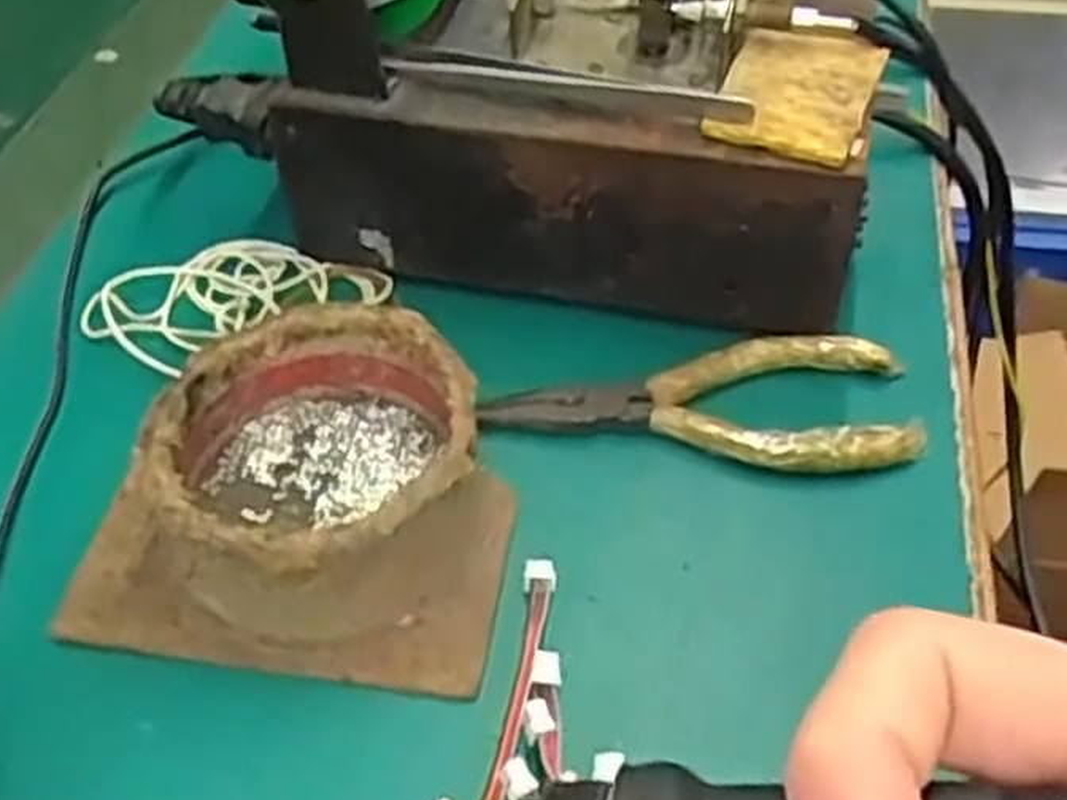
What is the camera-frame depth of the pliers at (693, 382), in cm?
34.8
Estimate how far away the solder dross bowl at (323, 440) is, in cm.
30.9
